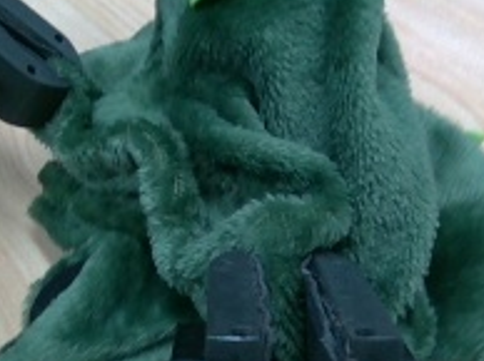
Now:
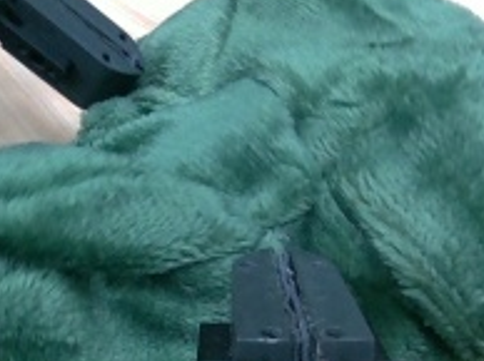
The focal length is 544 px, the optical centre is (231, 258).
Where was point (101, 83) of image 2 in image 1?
moved
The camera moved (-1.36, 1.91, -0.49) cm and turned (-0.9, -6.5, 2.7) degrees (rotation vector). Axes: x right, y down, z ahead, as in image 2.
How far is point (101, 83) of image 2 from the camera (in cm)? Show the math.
Same point in image 1: it moved, so can't triangulate
Depth by eye ~ 17.2 cm
